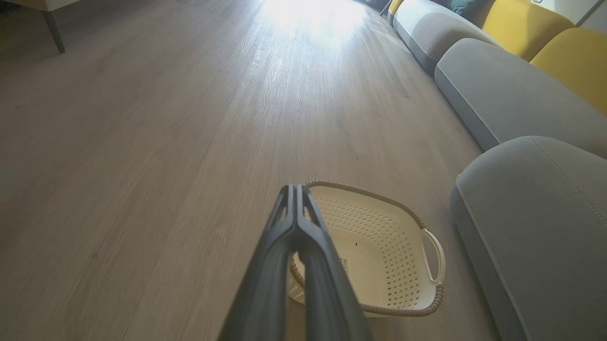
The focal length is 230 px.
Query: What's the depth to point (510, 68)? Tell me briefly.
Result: Approximately 107.6 cm.
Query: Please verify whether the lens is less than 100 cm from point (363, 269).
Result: yep
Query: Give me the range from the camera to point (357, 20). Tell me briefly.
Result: 222.1 cm, roughly.
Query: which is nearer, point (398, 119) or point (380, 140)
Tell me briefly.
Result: Closer: point (380, 140)
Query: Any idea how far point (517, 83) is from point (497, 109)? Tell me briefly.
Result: About 13.5 cm, straight-line.
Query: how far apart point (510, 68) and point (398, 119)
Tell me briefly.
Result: I'd say 60.0 cm.
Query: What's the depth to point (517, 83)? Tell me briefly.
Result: It's about 100.3 cm away.
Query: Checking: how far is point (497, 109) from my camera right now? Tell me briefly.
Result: Looks like 105.3 cm.
